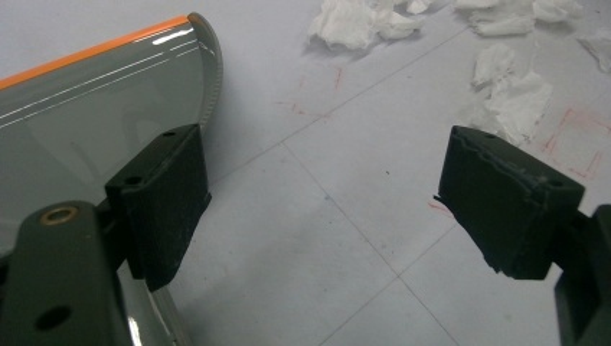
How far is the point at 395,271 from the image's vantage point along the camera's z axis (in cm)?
14.3

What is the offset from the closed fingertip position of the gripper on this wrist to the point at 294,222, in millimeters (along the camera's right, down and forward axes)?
(-10, 29, 47)

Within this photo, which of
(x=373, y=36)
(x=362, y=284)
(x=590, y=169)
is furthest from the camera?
(x=373, y=36)

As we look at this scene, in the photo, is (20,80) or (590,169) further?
(20,80)

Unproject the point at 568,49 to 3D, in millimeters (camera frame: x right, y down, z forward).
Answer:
(179, -84, 212)

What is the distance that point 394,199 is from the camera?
16.1cm

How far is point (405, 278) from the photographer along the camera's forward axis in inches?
5.58

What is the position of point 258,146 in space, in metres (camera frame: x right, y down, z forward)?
(-0.027, -0.015, 0.177)

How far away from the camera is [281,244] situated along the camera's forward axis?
15.0 cm

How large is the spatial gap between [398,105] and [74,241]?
6.86 inches

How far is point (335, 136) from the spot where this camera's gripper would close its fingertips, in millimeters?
76

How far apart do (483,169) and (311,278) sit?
0.089 metres

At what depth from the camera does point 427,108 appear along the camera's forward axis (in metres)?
0.190

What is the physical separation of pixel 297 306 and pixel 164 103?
14.2cm

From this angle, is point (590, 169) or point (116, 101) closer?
point (590, 169)

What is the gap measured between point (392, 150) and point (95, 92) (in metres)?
0.186

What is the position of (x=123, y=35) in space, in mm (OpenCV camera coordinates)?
(-131, -99, 223)

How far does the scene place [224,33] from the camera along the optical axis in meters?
0.224

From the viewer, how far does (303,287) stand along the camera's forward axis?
5.52 inches

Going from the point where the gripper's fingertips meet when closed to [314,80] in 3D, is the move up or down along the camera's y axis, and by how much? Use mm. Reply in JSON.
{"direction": "up", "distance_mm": 56}

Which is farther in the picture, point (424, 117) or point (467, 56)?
point (467, 56)

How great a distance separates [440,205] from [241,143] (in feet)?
0.368

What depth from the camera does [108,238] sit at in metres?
0.069

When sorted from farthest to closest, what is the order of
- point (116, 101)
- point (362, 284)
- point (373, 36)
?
point (373, 36), point (116, 101), point (362, 284)

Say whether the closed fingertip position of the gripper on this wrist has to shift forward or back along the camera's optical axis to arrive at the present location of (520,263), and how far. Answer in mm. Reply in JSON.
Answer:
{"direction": "back", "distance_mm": 34}

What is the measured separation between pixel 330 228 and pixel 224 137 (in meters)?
0.080

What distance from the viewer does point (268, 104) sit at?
0.192 meters
